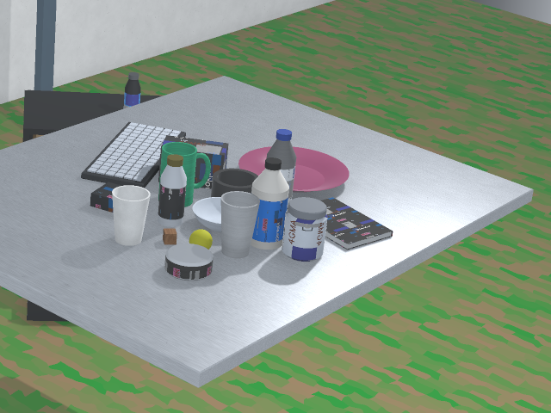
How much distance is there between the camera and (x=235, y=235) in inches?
107.65

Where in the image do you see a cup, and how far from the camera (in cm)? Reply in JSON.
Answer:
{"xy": [238, 222], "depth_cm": 272.0}

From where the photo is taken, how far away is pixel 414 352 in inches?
171.78

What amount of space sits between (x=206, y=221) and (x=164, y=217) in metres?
0.086

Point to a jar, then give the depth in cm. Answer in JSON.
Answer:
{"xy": [305, 229], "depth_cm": 274.1}

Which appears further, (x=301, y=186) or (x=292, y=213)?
(x=301, y=186)

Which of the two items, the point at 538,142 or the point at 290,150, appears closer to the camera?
the point at 290,150

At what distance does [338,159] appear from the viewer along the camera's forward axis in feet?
10.603

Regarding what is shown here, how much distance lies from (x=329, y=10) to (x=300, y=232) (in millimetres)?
4659

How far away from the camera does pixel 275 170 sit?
2.762m

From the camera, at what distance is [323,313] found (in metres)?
2.641

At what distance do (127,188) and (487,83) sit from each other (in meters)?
3.993

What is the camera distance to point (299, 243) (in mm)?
2754

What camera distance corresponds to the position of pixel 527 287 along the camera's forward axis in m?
4.810

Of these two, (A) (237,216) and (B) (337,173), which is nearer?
(A) (237,216)

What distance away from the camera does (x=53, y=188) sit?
295.4 cm

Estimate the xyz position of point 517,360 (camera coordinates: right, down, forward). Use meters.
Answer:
(0.702, 0.447, 4.377)

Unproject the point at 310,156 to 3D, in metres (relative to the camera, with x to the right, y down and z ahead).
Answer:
(0.074, -0.106, 3.191)

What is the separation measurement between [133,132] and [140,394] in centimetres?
103.8
